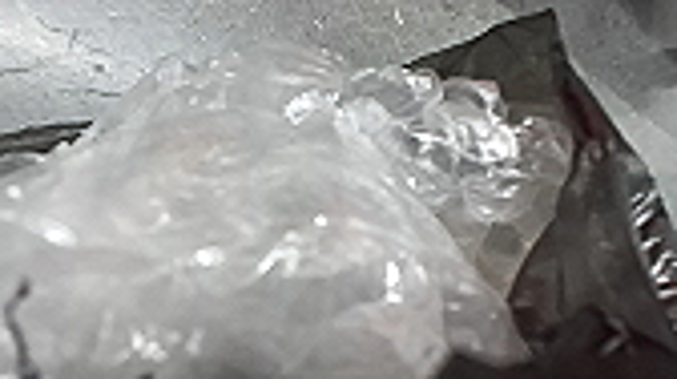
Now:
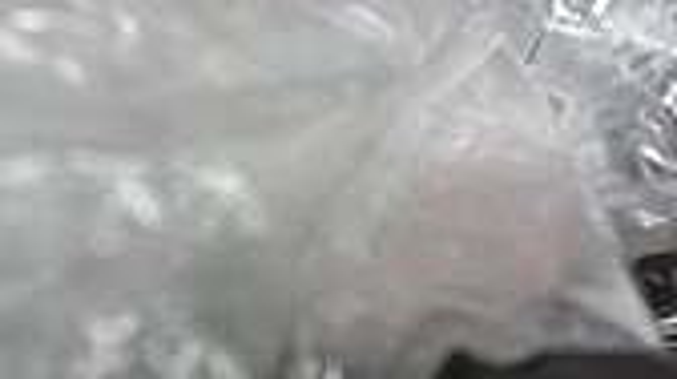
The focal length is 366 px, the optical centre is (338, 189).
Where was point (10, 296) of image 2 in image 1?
out of view
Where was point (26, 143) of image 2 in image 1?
out of view
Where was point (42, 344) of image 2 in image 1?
out of view
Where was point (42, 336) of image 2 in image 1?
out of view
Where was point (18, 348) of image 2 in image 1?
out of view
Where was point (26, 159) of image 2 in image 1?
out of view
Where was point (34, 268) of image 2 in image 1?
out of view
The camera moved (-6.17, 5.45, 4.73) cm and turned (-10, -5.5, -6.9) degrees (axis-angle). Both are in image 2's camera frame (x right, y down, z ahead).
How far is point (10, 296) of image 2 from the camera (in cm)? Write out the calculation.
Same point in image 1: out of view, so can't triangulate
Depth by eye ≈ 8.3 cm
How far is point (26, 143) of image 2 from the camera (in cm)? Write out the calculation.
Same point in image 1: out of view, so can't triangulate
Depth by eye ≈ 9.6 cm
